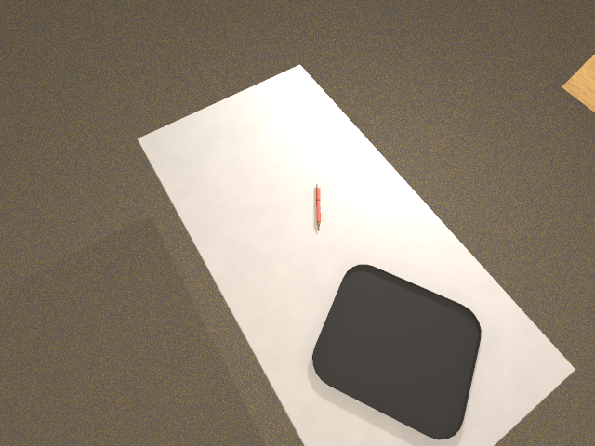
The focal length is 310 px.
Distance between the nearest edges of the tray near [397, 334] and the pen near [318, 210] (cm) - 12.0 centimetres
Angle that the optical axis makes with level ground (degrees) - 67 deg
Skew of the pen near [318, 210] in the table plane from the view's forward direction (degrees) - 0 deg
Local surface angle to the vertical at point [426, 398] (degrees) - 90 deg
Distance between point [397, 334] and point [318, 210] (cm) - 33.8 centimetres
